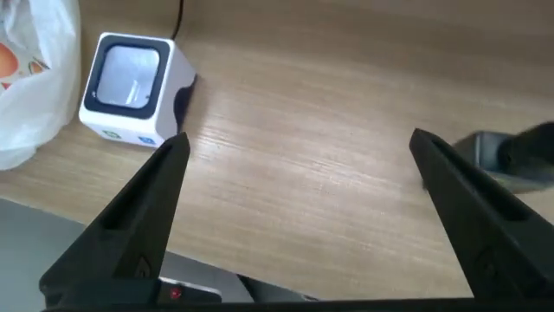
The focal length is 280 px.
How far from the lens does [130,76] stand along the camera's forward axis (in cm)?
30.8

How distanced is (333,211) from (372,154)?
8.2 cm

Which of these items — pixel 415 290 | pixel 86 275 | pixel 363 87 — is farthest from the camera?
pixel 363 87

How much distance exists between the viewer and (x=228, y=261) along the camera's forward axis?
0.305 metres

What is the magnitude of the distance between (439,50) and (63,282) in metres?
0.442

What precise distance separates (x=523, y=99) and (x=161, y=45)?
444 millimetres

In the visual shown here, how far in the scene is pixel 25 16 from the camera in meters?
0.340

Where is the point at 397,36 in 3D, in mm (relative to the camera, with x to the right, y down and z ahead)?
(165, -160, 382)

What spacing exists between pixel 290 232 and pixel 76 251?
0.258m

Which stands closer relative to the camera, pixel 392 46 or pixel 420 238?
pixel 420 238

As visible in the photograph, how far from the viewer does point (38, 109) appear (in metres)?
0.343

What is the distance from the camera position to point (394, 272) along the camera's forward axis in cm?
29.4

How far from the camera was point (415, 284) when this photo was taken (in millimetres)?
290

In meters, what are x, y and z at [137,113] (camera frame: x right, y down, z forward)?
(-0.148, -0.045, 0.301)

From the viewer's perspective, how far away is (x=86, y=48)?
39.8 cm

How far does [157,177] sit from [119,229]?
22mm

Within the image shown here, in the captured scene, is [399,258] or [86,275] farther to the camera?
[399,258]

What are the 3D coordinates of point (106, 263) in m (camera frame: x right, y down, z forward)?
(-0.041, 0.026, 0.067)

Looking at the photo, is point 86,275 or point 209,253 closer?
point 86,275

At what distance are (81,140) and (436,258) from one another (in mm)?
439

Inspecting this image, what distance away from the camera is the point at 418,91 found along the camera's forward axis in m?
0.356

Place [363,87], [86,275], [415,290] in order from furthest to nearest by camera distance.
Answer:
[363,87] > [415,290] > [86,275]

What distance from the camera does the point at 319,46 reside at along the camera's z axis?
381 millimetres
